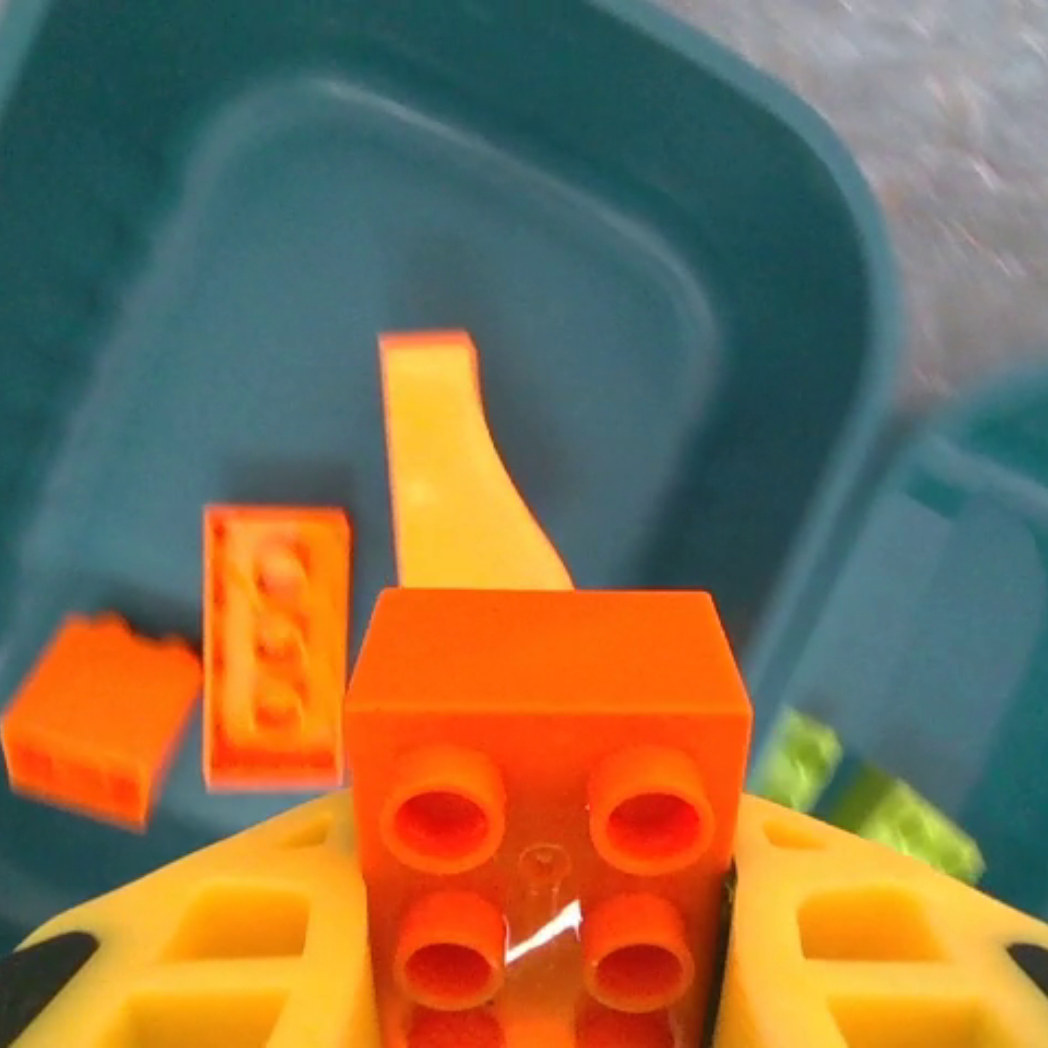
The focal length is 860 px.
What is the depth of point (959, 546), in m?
0.238
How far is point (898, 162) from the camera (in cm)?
22.6
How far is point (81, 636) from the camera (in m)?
0.194
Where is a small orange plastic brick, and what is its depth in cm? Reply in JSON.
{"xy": [92, 725], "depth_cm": 18.2}
